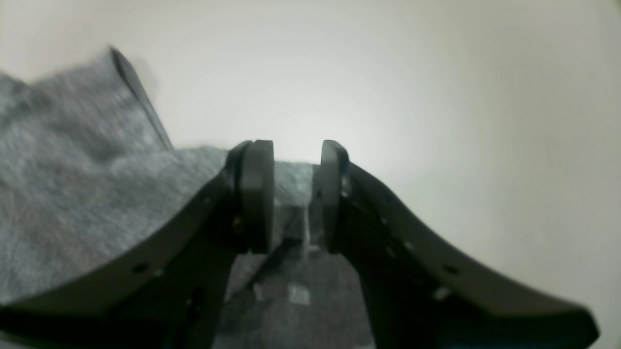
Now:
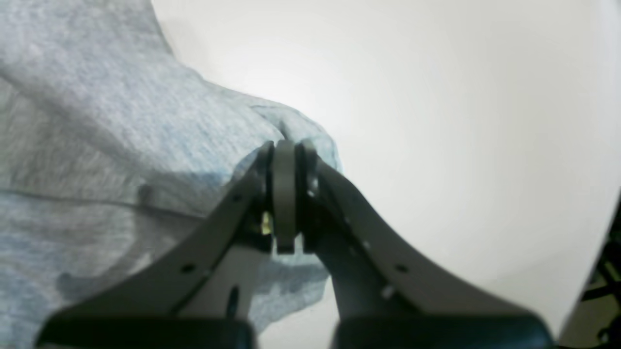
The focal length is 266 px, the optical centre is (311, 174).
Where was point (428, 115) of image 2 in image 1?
[508, 164]
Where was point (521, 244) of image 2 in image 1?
out of view
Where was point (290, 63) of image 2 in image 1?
[294, 134]
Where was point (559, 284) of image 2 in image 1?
out of view
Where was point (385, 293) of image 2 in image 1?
on the gripper
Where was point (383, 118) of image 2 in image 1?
[435, 181]
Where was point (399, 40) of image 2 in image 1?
[441, 72]
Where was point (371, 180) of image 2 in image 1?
hidden
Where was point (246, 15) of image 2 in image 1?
[235, 91]
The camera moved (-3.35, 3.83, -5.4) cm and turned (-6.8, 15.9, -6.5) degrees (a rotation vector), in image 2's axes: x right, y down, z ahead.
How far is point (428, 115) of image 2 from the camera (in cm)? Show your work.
Match in image 1: (508, 164)
Lens distortion: small
Corrected for the turn = (508, 164) rotated by (6.8, -15.9, 6.5) degrees = (414, 151)
Parallax in y = 151 − 115 = 36 px
Pixels from centre = 151 − 174 = -23 px
Depth = (focal length × move down − pixels from centre × move ahead) ÷ parallax = (266 × 3.83 − (-23) × (-5.4)) ÷ 36 = (1018.78 − 124.2) ÷ 36 = 894.58 ÷ 36 = 24.8 cm
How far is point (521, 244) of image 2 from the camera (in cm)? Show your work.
Match in image 1: out of view, so can't triangulate
Estimated depth ≈ 29.3 cm
